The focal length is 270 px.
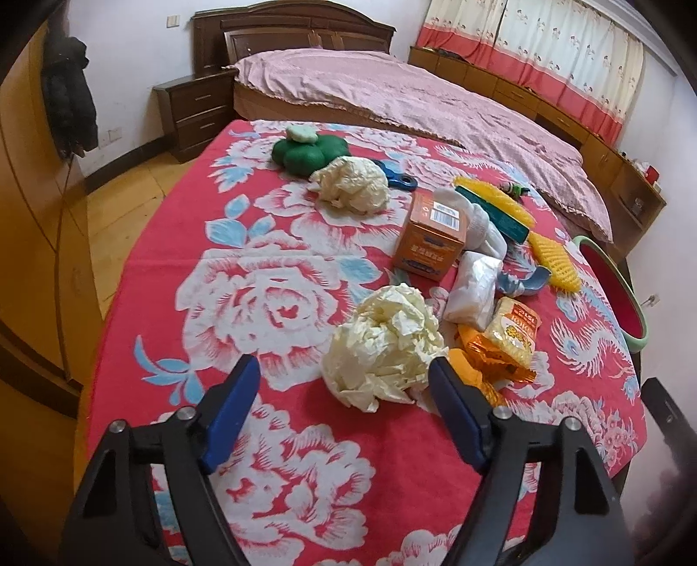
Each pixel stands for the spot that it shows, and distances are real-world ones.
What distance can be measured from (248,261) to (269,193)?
3.61 inches

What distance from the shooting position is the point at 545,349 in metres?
0.182

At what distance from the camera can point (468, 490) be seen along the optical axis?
0.378 ft

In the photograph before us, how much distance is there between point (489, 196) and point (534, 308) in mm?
117

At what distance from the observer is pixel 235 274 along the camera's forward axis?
190mm

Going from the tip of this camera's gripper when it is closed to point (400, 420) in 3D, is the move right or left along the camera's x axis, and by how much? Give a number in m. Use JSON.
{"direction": "right", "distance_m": 0.033}

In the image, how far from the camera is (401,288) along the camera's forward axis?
13.9 cm

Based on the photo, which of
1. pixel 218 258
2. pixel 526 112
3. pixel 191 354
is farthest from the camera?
pixel 526 112

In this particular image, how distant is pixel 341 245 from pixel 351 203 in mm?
46

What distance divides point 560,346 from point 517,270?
9.1 cm

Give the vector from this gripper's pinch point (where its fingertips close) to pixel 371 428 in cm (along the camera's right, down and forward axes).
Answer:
(1.5, 4.6, 0.8)

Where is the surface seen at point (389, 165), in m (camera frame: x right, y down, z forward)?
(0.058, -0.159, 0.320)

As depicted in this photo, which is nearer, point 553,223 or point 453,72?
point 553,223

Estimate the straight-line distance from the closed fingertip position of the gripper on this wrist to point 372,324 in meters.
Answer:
0.022

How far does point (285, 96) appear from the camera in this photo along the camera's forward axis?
3.188ft

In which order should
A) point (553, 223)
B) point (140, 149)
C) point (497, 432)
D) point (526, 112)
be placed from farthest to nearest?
point (526, 112) > point (140, 149) > point (553, 223) > point (497, 432)

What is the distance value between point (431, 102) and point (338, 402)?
50.11 inches

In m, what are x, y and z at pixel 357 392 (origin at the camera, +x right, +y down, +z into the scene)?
(0.006, 0.051, 0.123)

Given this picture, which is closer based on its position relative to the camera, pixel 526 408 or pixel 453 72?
pixel 526 408

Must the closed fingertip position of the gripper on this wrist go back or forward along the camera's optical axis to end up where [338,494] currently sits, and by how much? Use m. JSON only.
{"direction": "back", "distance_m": 0.018}

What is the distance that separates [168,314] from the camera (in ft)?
0.531

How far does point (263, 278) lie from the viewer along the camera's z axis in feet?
0.627

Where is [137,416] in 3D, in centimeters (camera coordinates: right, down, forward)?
(-13.1, 8.1, 11.6)

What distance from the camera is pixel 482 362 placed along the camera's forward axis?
0.143m

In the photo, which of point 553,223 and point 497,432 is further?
point 553,223

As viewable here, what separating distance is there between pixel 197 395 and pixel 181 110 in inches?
62.52

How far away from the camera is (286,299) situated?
0.183 meters
